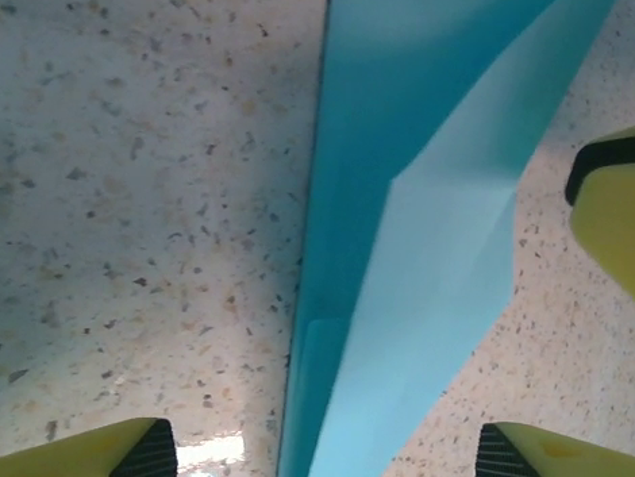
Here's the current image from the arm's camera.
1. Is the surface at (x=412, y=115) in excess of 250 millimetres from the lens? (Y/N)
N
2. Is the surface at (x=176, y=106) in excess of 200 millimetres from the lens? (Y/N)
N
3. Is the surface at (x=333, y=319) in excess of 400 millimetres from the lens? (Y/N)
N
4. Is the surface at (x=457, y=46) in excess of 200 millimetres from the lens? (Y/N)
N
